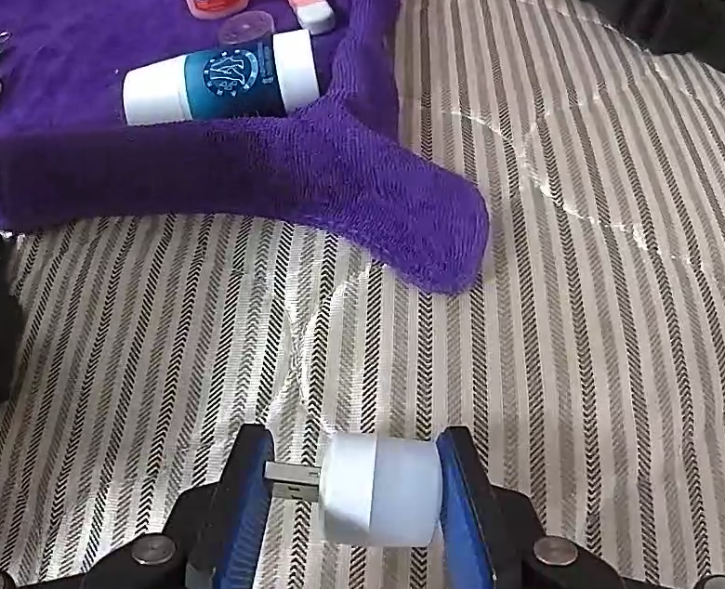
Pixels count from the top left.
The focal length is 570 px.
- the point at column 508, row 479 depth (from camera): 14.6 cm
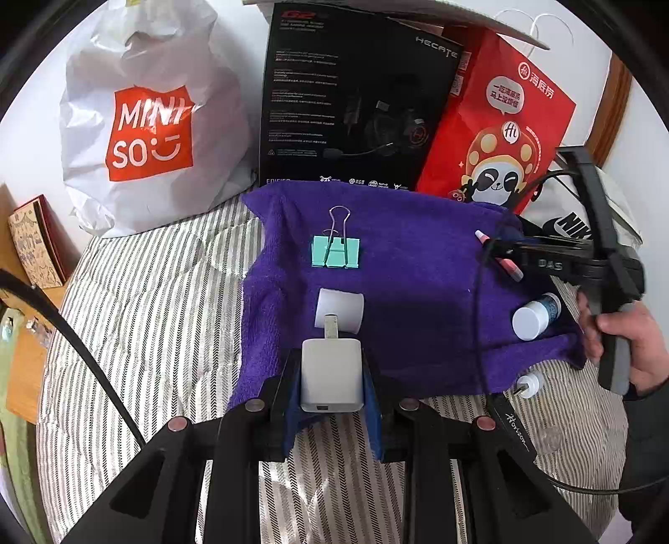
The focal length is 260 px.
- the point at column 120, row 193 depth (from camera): 16.8 cm
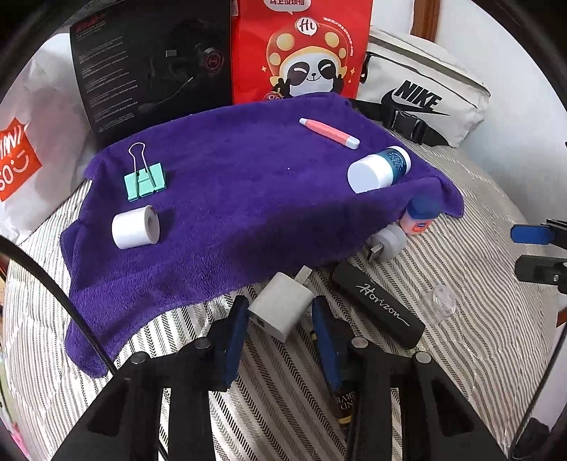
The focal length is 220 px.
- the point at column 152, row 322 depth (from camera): 12.2 cm
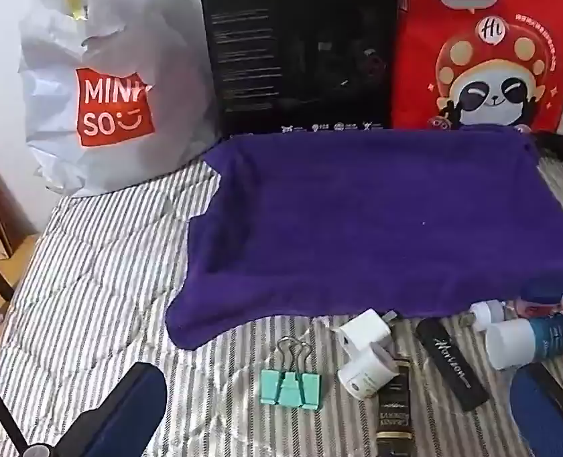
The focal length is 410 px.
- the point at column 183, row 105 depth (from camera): 43.7 cm
